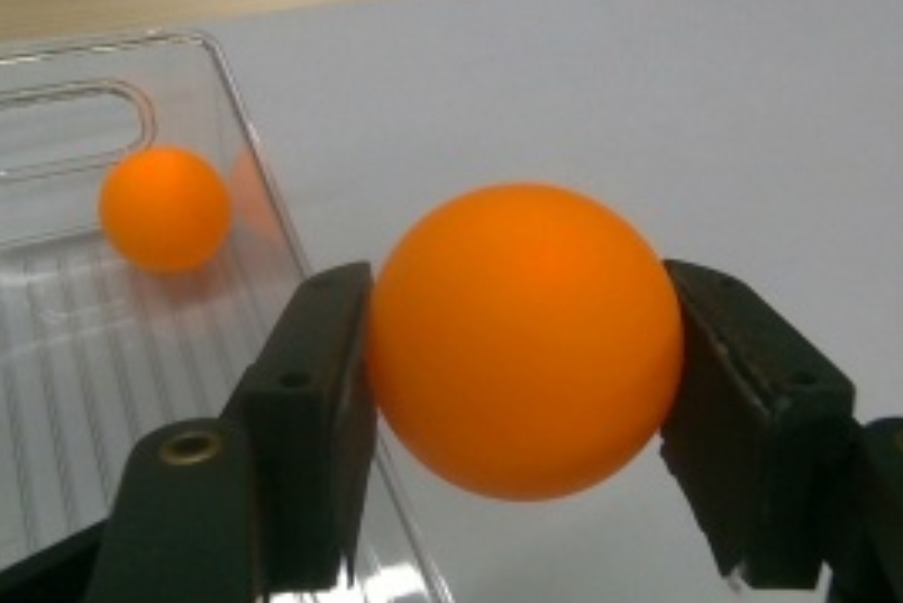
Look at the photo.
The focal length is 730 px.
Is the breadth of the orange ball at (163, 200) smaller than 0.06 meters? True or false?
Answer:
true
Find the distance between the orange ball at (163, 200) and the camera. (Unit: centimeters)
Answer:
22.3
